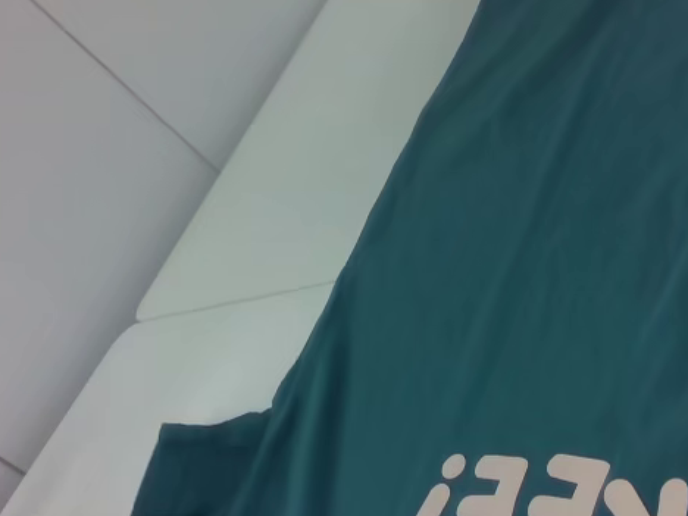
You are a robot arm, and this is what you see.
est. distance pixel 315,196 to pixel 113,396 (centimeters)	25.6
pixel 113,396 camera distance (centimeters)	80.1
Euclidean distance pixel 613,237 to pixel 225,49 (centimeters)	69.2
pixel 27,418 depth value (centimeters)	86.3
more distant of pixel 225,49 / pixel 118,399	pixel 225,49
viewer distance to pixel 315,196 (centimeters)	77.0
